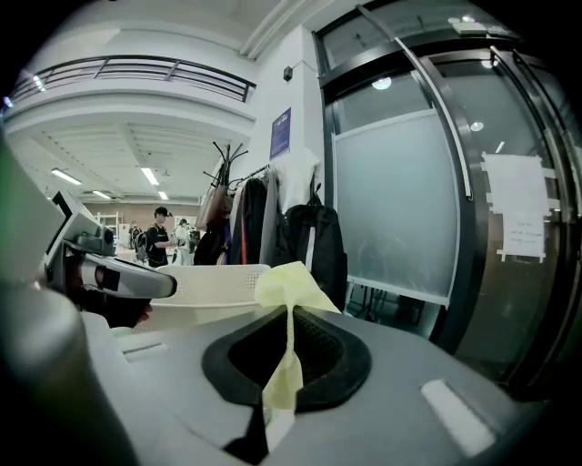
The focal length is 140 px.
> Please report the distance between the lens and the point at (306,285). Answer in centimeters.
about 12.2 centimetres
> What's the depth to the point at (279,129), in centimeters?
about 110.1 centimetres
> Does the point at (358,266) lie beyond 200 centimetres of the camera?
no
> Checking: how far is the point at (175,179) from my camera right now, in centimeters?
about 314.6 centimetres
> When you look at this photo, can you tell me which of the two, the point at (225,198) or the point at (331,198), is positioned farther away from the camera that took it?
the point at (331,198)
> What's the distance to the point at (268,225) from the camera position, in centimeters?
about 70.7 centimetres
> Taking depth into account, what's the distance between the point at (279,129) and the point at (306,285), in centimeters?
about 144.0 centimetres
